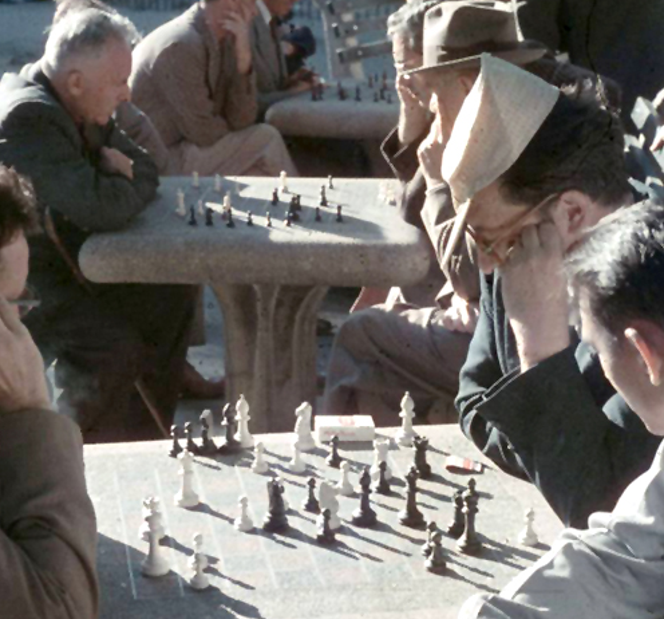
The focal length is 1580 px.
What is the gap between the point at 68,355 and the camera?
512 cm

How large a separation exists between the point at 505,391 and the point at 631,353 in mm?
578

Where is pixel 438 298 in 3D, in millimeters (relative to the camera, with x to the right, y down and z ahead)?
(329, -35, 4880)

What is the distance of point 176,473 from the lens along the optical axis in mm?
2877

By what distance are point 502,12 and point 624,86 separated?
1849 mm

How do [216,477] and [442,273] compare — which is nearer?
[216,477]

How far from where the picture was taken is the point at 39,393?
2.51 m

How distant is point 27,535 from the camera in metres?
2.31

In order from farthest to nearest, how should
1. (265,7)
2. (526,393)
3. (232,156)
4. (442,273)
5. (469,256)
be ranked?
(265,7)
(232,156)
(442,273)
(469,256)
(526,393)

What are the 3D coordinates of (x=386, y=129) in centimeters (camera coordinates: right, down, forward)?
(25, -83, 730)

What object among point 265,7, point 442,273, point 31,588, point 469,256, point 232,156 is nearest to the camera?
point 31,588

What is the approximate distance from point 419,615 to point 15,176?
3.23ft

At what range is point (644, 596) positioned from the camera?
2.36 metres

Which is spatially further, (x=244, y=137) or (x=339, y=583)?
(x=244, y=137)

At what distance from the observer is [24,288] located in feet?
8.87

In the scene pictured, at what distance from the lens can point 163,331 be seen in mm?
5411

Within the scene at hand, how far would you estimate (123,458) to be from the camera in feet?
9.71

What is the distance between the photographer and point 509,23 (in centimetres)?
375

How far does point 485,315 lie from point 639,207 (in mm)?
978

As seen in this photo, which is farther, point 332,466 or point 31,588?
point 332,466

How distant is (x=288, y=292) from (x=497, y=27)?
1621 millimetres

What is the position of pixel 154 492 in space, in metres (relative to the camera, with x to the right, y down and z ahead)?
(-0.31, 0.32, 2.79)

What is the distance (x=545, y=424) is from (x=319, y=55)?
12593 mm
